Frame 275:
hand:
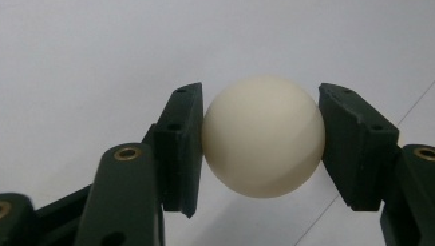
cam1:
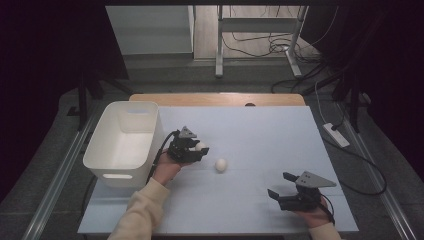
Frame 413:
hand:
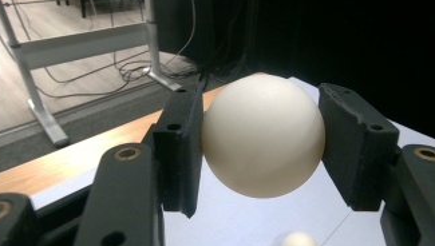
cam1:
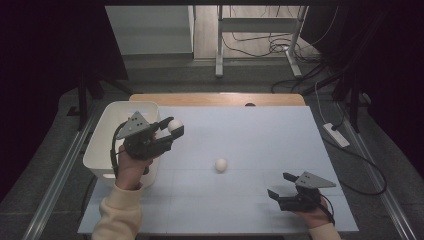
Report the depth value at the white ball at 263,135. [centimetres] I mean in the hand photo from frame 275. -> 9.2 cm
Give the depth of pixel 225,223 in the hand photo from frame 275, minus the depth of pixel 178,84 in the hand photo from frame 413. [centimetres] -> -191.4 cm
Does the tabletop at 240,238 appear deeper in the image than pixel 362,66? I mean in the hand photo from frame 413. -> no
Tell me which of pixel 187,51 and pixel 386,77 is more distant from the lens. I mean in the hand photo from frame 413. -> pixel 187,51
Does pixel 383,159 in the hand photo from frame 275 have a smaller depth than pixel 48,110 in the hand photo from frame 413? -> yes
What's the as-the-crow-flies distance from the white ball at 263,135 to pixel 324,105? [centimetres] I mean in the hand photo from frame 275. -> 3.1 cm
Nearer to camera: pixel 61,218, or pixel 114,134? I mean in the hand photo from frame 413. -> pixel 61,218
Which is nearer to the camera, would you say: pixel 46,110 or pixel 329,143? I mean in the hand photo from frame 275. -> pixel 329,143
